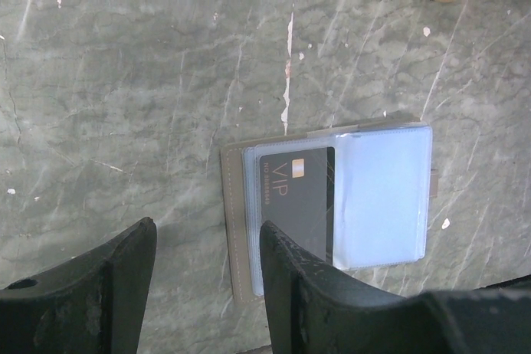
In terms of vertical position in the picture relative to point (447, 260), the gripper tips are further up.
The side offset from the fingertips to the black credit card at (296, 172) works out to 0.05 m right.
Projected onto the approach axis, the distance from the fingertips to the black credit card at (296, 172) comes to 0.05 m.
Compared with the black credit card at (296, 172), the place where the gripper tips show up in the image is lower.
